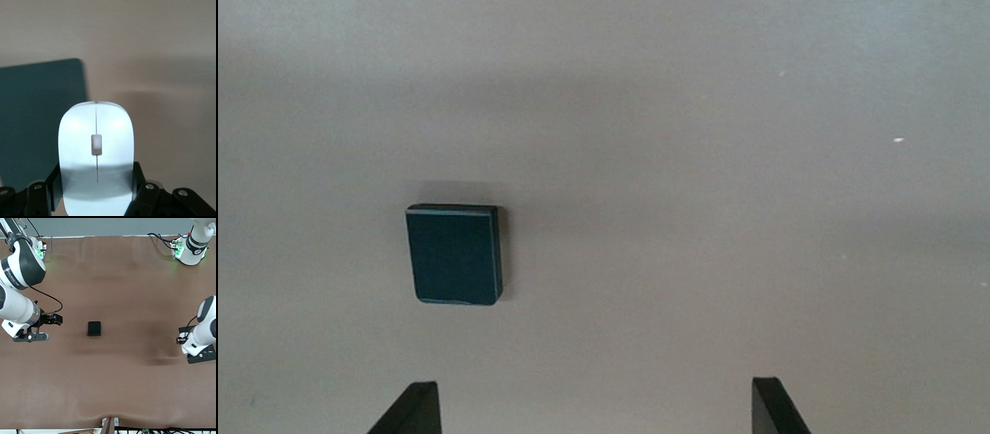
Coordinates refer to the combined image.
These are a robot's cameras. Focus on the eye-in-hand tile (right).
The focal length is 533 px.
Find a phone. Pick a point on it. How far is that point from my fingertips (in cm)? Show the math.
Where the fingertips would meet: pixel (596, 389), depth ≈ 16.4 cm
Phone: pixel (454, 252), depth ≈ 42.6 cm
Ahead = object depth − fingertip depth = 42.6 − 16.4 = 26.2 cm
Right of the fingertips ≈ -13.1 cm
Down from the fingertips ≈ -1.5 cm
Distance = √(ahead² + right² + down²) = √(26.2² + (-13.1)² + (-1.5)²) = 29.3 cm
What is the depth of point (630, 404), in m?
0.47
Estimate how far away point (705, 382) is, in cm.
46.0
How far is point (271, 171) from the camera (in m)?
0.44
